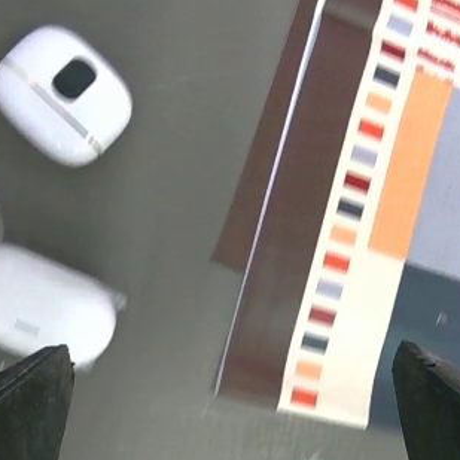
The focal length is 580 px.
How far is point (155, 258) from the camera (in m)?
0.272
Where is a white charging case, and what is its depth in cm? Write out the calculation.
Position in the image: (55, 87)
Edges: (14, 48), (110, 143)
Size in the image = √((110 - 14)² + (143 - 48)²) = 135 px
Real size ≈ 5.3 cm
Distance from the camera = focal length × real size / size in the image = 580 × 5.3 / 135 = 22.8 cm
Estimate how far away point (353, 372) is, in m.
0.300
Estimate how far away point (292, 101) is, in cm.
28.5
